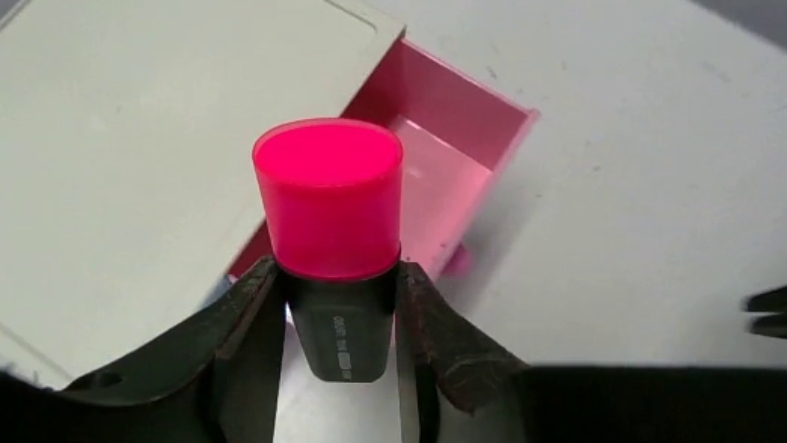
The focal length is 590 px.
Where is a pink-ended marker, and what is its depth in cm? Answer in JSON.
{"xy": [329, 172], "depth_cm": 11.2}
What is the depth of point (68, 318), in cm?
24.2
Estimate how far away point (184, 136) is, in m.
0.27
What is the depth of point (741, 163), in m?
0.45
